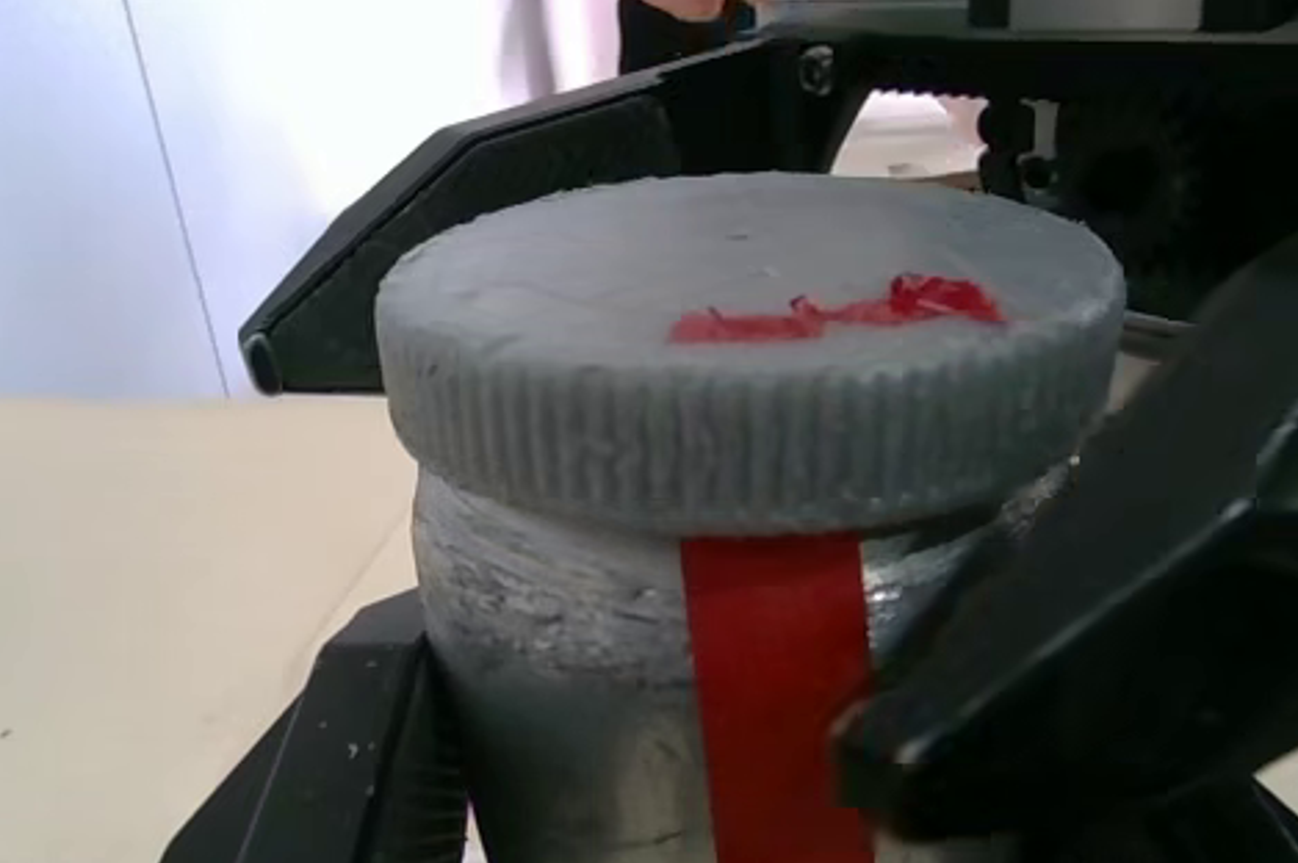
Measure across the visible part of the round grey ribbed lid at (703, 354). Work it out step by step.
Physical span ≈ 4.3 cm
Edge pixels: (383, 354), (1113, 354)
Span in the image = 1113 − 383 = 730 px
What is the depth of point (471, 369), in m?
0.06
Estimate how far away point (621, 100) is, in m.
0.11
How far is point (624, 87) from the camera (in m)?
0.11
